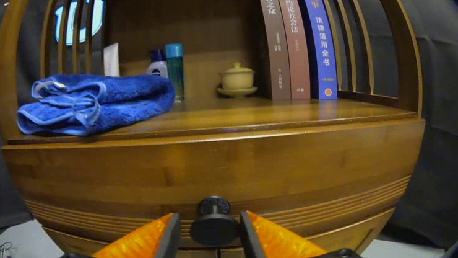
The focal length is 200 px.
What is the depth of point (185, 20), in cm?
45.4
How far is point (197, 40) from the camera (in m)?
0.47
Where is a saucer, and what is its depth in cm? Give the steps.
Location: (239, 93)
Edges: (218, 92), (254, 92)
Apparent size = 254 - 218 = 36 px
Real size ~ 7.6 cm
Depth = focal length * real size / apparent size = 200 * 7.6 / 36 = 42.2 cm
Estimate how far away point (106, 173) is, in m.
0.14
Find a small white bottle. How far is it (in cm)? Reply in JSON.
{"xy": [156, 68], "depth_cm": 44.1}
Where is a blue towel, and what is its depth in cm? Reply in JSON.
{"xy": [90, 104], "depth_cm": 17.1}
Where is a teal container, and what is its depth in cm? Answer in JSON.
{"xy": [172, 49], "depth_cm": 40.3}
